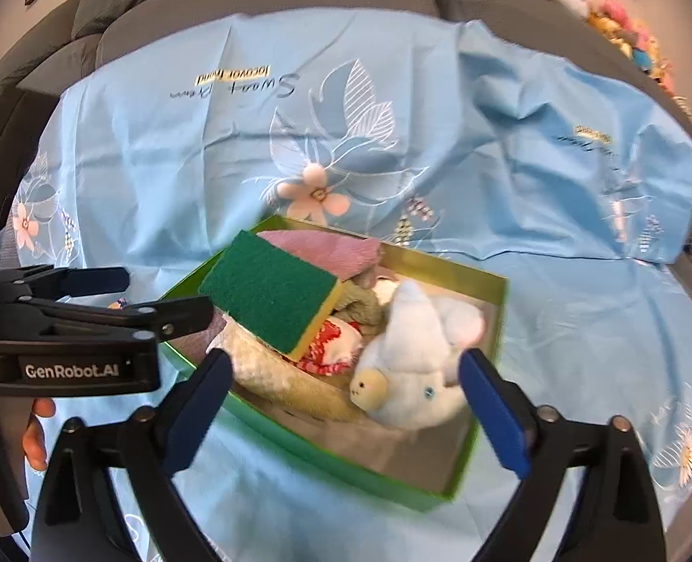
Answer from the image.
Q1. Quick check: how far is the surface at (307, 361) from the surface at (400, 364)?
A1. Somewhere around 6.7 centimetres.

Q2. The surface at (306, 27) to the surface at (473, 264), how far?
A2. Roughly 39.8 centimetres.

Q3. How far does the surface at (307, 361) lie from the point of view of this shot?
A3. Maybe 20.3 centimetres.

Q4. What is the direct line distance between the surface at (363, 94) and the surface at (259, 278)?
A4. Looks like 23.9 centimetres.

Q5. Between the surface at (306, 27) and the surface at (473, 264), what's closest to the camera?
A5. Looks like the surface at (306, 27).

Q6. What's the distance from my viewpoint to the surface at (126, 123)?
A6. The surface at (126, 123) sits about 27.9 centimetres away.

